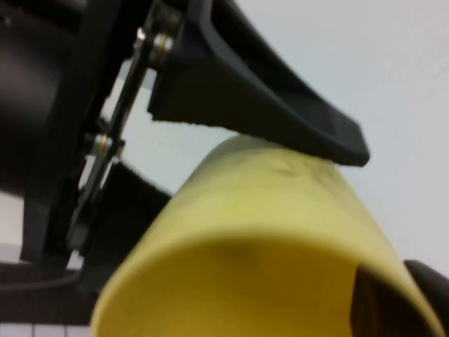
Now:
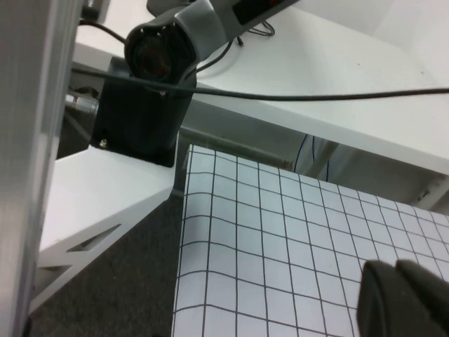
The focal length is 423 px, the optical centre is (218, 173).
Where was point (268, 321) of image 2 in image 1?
out of view
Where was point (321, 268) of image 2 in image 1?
out of view
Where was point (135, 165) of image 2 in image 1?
out of view
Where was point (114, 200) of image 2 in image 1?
out of view
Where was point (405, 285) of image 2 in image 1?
on the gripper
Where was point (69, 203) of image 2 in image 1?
out of view
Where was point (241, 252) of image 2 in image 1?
out of view
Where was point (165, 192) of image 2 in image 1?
out of view
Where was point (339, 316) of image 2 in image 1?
out of view
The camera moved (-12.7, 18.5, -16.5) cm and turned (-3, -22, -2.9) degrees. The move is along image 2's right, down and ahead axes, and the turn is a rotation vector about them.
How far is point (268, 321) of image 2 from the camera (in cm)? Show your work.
In image 1: out of view, so can't triangulate
Depth ≈ 51.6 cm
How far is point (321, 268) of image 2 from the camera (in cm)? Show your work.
In image 1: out of view, so can't triangulate
Depth ≈ 60.9 cm
